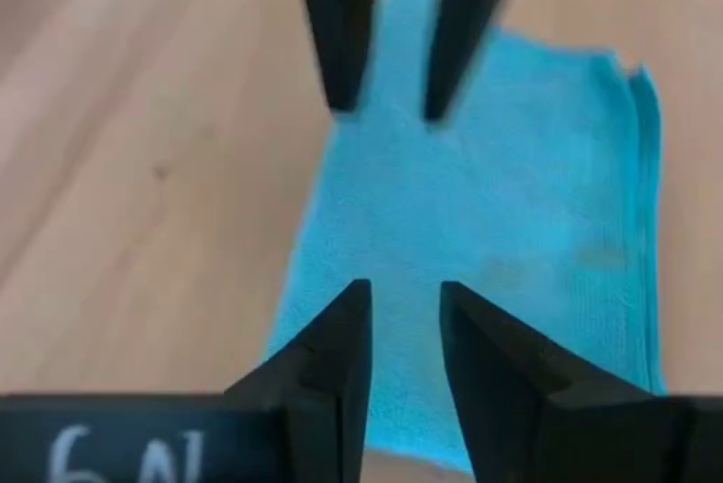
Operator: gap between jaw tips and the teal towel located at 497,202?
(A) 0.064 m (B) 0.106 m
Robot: B
